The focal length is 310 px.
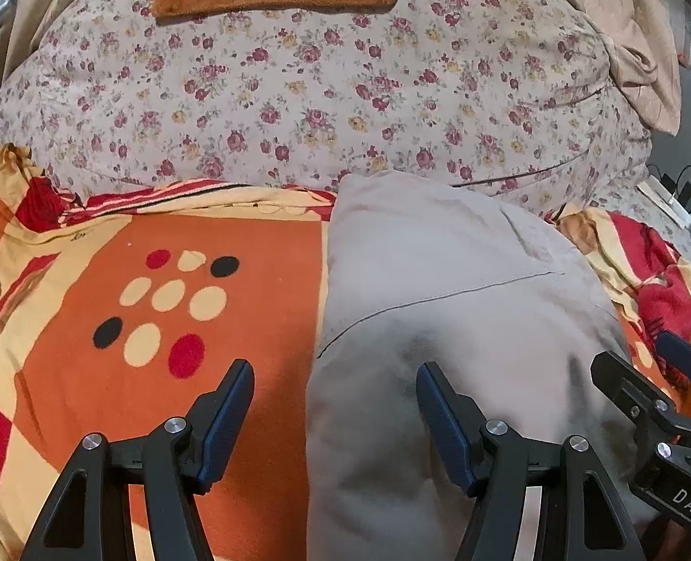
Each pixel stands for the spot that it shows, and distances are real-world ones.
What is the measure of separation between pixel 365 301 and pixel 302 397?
2.80 inches

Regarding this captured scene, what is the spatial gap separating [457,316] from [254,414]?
0.125m

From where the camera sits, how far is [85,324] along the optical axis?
0.189 m

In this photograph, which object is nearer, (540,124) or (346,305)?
(346,305)

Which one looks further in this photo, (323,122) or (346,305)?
(323,122)

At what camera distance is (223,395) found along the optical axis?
8.7 cm

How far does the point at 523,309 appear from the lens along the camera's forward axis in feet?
0.490

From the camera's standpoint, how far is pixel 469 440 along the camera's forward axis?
7.0 cm

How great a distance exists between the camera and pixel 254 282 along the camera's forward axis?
0.252m

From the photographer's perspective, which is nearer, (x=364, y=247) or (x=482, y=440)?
(x=482, y=440)

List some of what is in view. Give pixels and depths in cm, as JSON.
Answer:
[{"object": "big floral quilt roll", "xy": [319, 99], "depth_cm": 37.0}, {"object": "light grey garment", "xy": [447, 306], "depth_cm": 14.7}]

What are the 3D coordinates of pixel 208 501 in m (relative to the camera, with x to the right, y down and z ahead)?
(-0.071, 0.115, 0.117)

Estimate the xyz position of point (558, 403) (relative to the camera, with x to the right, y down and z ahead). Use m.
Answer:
(0.106, 0.059, 0.114)

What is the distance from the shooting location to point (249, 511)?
0.117 metres

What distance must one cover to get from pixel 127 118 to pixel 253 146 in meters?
0.236

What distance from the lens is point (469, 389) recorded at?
11.6 cm

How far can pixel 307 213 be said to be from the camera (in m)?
0.377

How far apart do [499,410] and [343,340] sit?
8.0 centimetres
